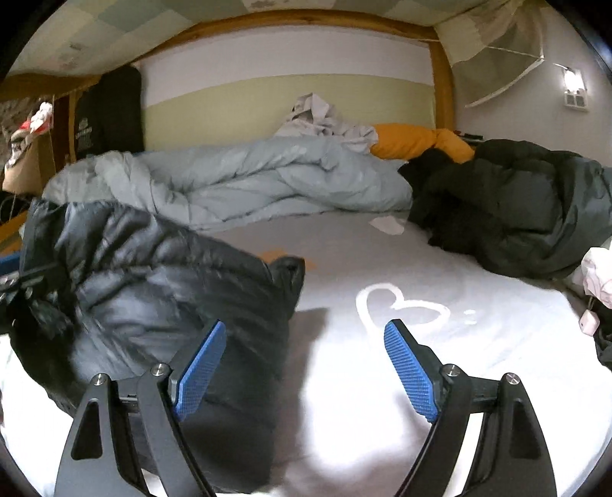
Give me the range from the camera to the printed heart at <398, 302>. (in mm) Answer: It's roughly 315 millimetres from the lens.
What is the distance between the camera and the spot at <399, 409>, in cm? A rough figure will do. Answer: It's about 17 centimetres away.
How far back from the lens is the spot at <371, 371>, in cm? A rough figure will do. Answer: Close to 22 centimetres.
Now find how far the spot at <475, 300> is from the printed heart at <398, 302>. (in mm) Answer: I get 124 millimetres.
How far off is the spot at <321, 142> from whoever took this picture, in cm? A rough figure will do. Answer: 62 centimetres.
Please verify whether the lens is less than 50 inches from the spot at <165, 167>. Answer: Yes.
